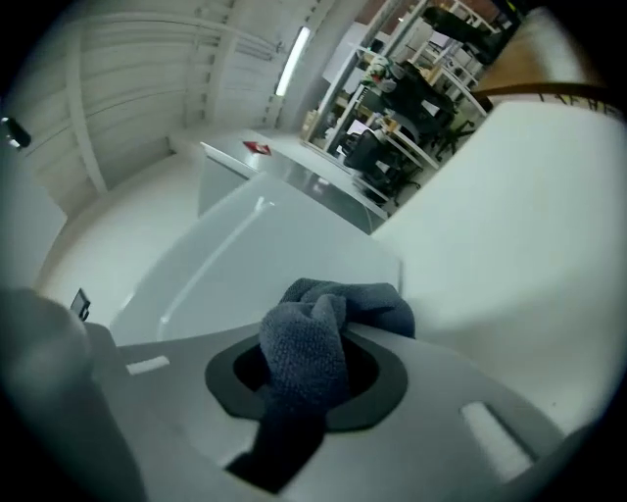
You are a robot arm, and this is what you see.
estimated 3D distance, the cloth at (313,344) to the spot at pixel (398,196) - 225.1 centimeters
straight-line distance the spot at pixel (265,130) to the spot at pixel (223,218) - 314.8 centimeters
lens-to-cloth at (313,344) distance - 5.9 centimeters
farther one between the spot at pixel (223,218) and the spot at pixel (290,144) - the spot at pixel (290,144)
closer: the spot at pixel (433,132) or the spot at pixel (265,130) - the spot at pixel (433,132)
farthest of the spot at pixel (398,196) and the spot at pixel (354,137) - the spot at pixel (398,196)
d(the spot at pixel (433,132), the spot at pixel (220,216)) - 179.3 centimeters
